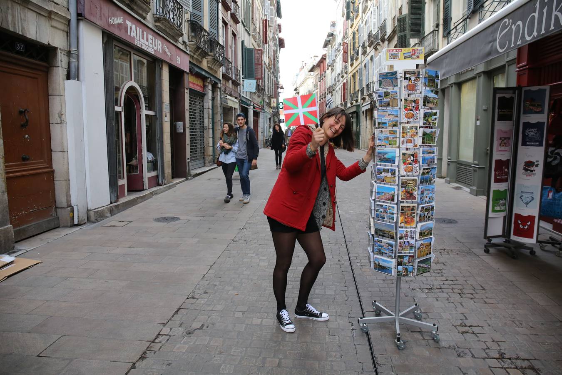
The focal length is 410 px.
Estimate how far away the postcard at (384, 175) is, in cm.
313.5
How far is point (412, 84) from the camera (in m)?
3.00
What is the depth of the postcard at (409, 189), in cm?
311.1
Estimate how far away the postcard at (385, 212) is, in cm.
319.5
